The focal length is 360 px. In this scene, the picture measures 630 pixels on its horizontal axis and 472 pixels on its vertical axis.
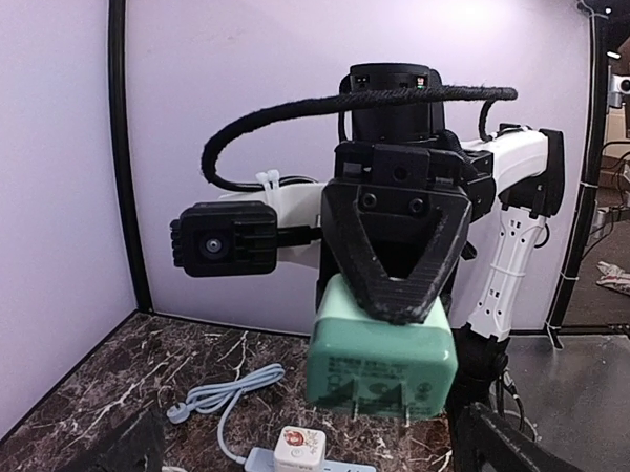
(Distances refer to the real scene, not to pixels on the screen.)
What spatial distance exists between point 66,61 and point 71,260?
410 mm

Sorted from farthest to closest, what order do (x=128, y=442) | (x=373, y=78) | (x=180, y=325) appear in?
(x=180, y=325)
(x=373, y=78)
(x=128, y=442)

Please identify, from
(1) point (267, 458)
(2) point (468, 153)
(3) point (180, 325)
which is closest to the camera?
(2) point (468, 153)

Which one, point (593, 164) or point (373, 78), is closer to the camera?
point (373, 78)

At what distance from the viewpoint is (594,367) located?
1.873 feet

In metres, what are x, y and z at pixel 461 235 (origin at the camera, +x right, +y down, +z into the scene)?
(0.058, 0.000, 0.134)

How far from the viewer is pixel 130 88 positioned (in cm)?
70.3

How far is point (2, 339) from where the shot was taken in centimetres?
43.6

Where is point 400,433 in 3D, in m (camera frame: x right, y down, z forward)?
(0.135, 0.306, 0.491)

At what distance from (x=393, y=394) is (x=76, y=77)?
797mm

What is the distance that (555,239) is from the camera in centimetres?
64.6

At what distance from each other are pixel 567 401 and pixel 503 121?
21.21 inches

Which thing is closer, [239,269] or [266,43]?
[239,269]

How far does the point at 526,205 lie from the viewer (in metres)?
0.440

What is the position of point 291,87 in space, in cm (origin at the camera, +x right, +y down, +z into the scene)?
(-4.4, -28.4, 64.8)

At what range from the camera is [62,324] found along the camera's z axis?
1.931 ft

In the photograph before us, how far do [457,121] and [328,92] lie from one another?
0.818 ft

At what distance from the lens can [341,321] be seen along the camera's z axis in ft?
0.321

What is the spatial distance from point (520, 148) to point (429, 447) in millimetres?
433

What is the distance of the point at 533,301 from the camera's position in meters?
0.700

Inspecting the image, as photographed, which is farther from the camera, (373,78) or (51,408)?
(51,408)

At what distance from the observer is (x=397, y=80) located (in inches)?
8.33

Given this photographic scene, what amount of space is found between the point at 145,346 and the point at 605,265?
3700 millimetres
